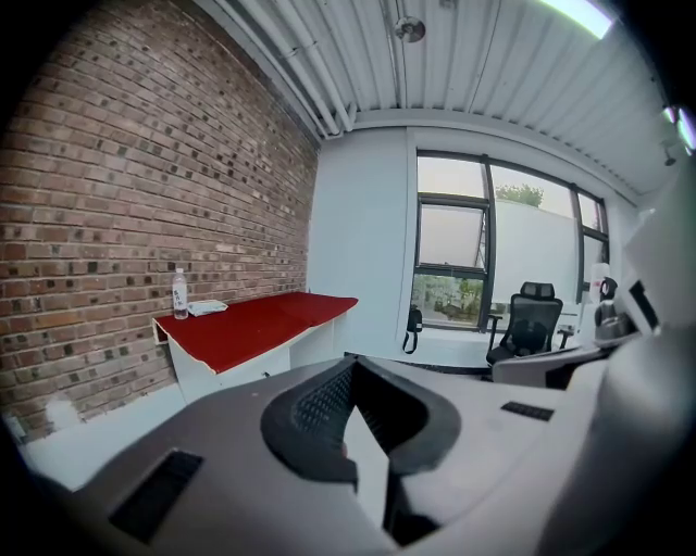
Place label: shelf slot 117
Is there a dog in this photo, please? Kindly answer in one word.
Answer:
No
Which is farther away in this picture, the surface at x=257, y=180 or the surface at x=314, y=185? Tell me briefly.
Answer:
The surface at x=314, y=185 is more distant.
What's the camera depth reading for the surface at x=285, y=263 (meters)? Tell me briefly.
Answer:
The camera is 1.45 metres from the surface at x=285, y=263.
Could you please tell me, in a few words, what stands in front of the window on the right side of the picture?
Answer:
A black office chair
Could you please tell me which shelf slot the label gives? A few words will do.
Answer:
Shelf slot 117
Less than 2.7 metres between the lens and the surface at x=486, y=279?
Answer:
Yep.
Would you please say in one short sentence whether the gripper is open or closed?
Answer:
The gripper is open.
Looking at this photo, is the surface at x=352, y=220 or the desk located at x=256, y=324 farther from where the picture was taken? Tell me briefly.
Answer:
The farther one is the surface at x=352, y=220.
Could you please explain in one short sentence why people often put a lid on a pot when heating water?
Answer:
A lid keeps the heat in, so the water boils sooner.
